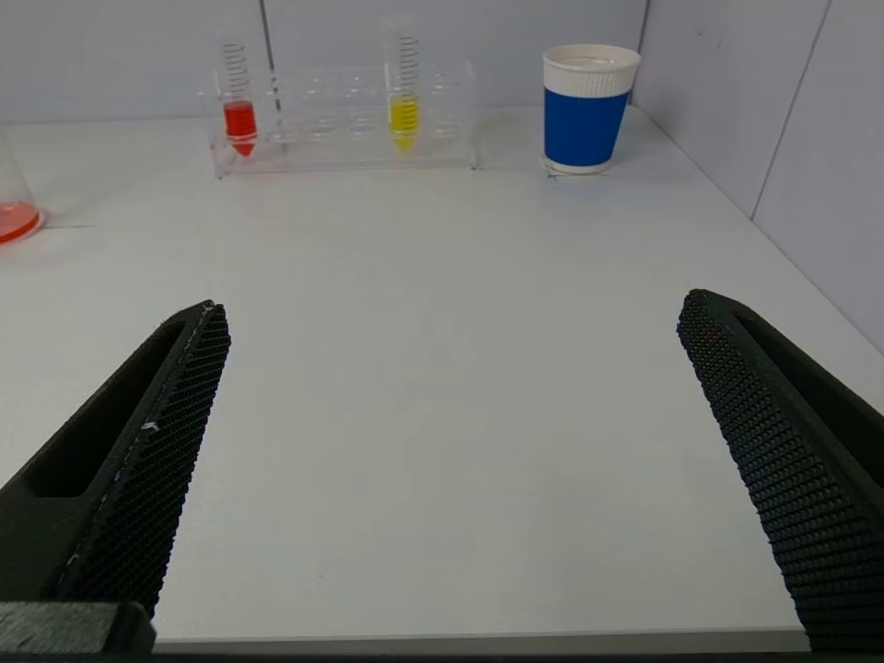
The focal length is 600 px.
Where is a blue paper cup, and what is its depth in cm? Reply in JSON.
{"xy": [589, 70], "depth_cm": 46.1}
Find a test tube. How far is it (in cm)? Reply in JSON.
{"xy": [233, 86], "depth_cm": 50.8}
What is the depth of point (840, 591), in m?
0.078
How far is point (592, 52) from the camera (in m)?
0.513
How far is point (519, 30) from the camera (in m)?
0.631
